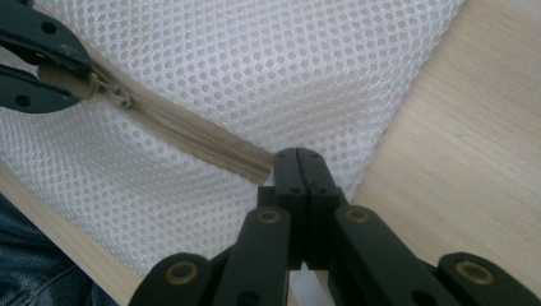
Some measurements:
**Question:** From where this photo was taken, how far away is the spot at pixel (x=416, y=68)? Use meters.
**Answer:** Approximately 0.104 m

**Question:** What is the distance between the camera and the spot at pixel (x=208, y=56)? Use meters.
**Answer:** Approximately 0.117 m

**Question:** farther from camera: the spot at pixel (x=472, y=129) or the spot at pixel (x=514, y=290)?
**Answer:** The spot at pixel (x=472, y=129)

